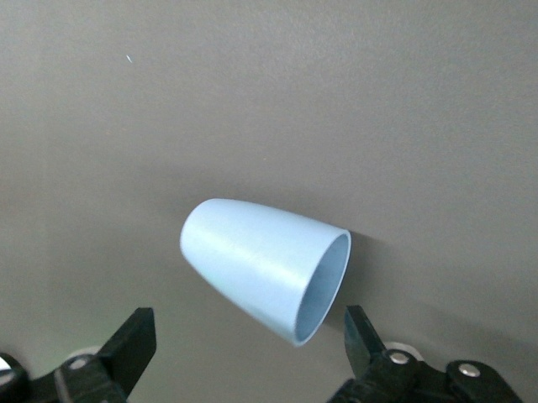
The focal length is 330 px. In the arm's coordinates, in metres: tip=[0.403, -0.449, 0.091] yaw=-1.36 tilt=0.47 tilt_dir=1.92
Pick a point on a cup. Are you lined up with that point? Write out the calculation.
Cup: at (277, 262)
Where the gripper would land: (269, 310)
Offset right in the picture ≈ 0.003 m
Offset up in the picture ≈ 0.026 m
Picture right, in the arm's axes = (cos(yaw), sin(yaw)) = (cos(-1.36), sin(-1.36)) = (0.209, -0.978)
Picture up, in the arm's axes = (-sin(yaw), cos(yaw)) = (0.978, 0.209)
Move = offset right · picture right + offset up · picture up = 0.003 · (0.209, -0.978) + 0.026 · (0.978, 0.209) = (0.026, 0.002) m
Goal = tip + move = (0.403, -0.449) + (0.026, 0.002) = (0.429, -0.447) m
Length of the move = √(0.026² + 0.002²) = 0.026 m
Lined up (within 0.02 m)? 0.026 ≥ 0.02, so no
